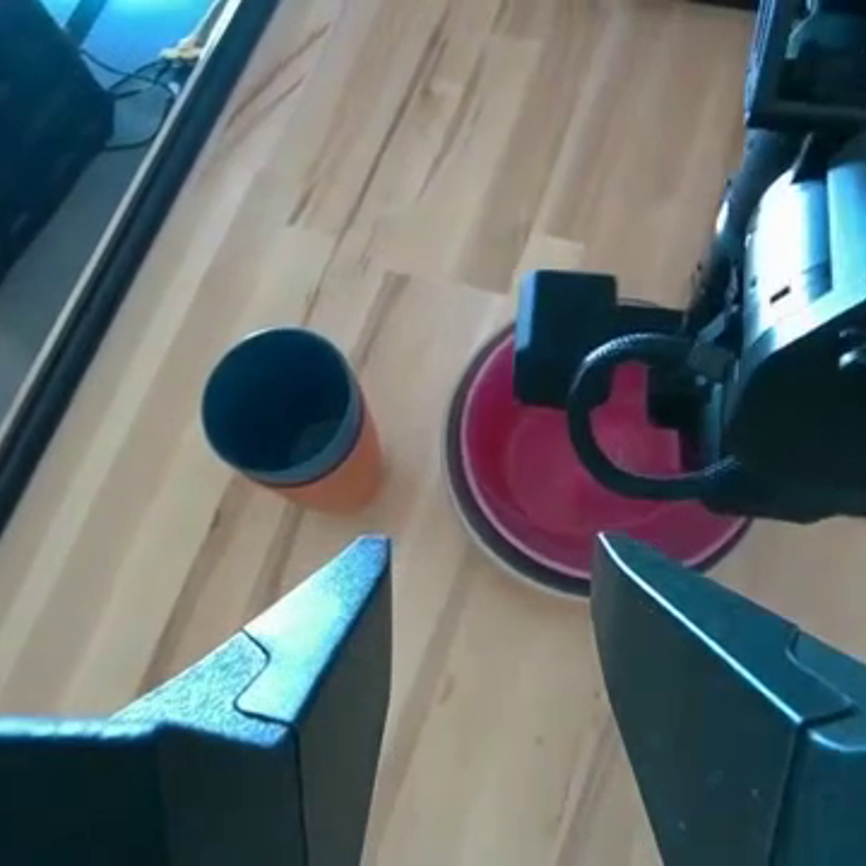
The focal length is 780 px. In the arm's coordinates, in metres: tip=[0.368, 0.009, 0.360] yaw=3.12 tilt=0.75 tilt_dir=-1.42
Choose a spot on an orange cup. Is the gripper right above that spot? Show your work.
Orange cup: pixel (282, 407)
Spot straight below the gripper: (523, 717)
Gap right in the picture ~ -0.122 m
Gap up in the picture ~ 0.159 m
Picture right, in the arm's axes = (cos(yaw), sin(yaw)) = (cos(3.12), sin(3.12)) = (-1.000, 0.022)
Picture up, in the arm's axes = (-sin(yaw), cos(yaw)) = (-0.022, -1.000)
Move = gap right * picture right + gap up * picture up = -0.122 * (-1.000, 0.022) + 0.159 * (-0.022, -1.000) = (0.119, -0.162) m
New position = tip + move = (0.368, 0.009) + (0.119, -0.162) = (0.487, -0.153) m
Distance to move = sqrt(0.119**2 + (-0.162)**2) = 0.201 m
Lined up (within 0.02 m)? 0.201 >= 0.02, so no
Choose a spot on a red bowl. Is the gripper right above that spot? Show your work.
Red bowl: pixel (532, 503)
Spot straight below the gripper: (523, 717)
Gap right in the picture ~ 0.012 m
Gap up in the picture ~ 0.110 m
Picture right, in the arm's axes = (cos(yaw), sin(yaw)) = (cos(3.12), sin(3.12)) = (-1.000, 0.022)
Picture up, in the arm's axes = (-sin(yaw), cos(yaw)) = (-0.022, -1.000)
Move = gap right * picture right + gap up * picture up = 0.012 * (-1.000, 0.022) + 0.110 * (-0.022, -1.000) = (-0.014, -0.110) m
New position = tip + move = (0.368, 0.009) + (-0.014, -0.110) = (0.354, -0.101) m
Distance to move = sqrt((-0.014)**2 + (-0.110)**2) = 0.111 m
Lined up (within 0.02 m)? 0.111 >= 0.02, so no
